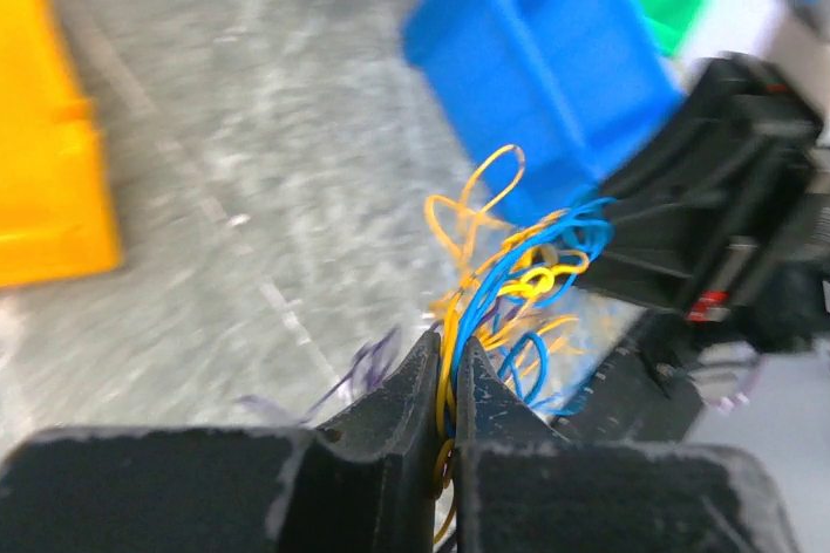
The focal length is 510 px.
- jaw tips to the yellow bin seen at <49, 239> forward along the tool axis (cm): 7.4
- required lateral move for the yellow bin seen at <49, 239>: left
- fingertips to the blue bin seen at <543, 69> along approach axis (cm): 23.3
